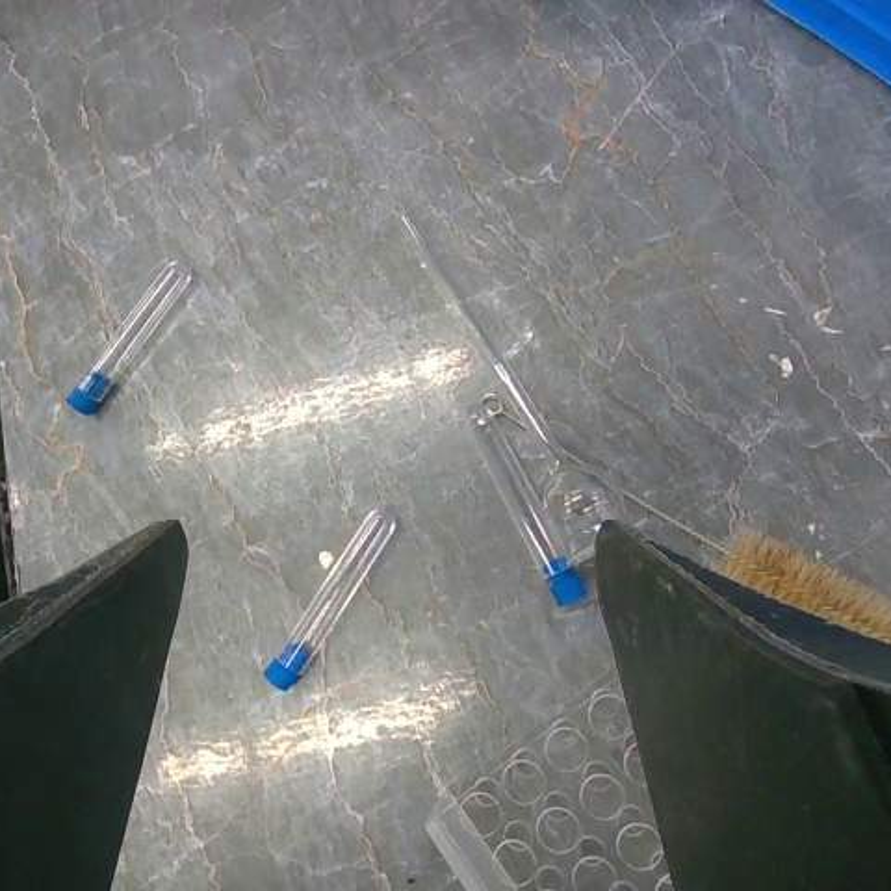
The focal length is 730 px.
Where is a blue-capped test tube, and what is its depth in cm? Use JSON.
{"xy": [171, 283], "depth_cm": 34.7}
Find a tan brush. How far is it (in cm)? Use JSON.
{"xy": [758, 561], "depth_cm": 26.4}
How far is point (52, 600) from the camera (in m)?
0.104
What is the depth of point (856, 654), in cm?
8.2
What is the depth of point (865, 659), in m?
0.080
